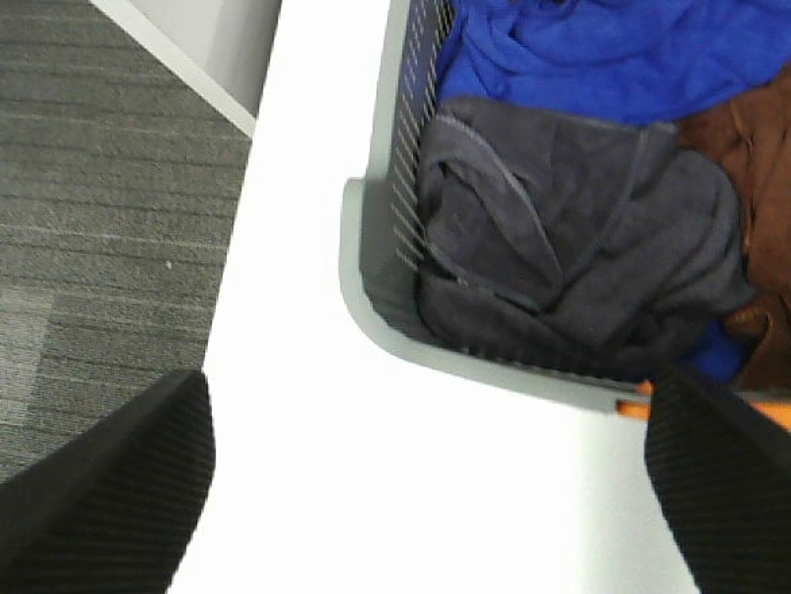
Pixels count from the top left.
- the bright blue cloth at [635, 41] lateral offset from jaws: 140 mm right
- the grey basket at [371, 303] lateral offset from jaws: 22 mm left
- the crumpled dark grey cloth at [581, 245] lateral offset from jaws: 96 mm right
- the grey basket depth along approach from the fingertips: 151 mm
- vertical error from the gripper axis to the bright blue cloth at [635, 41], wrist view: 39 mm up
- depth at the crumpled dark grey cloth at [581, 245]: 404 mm
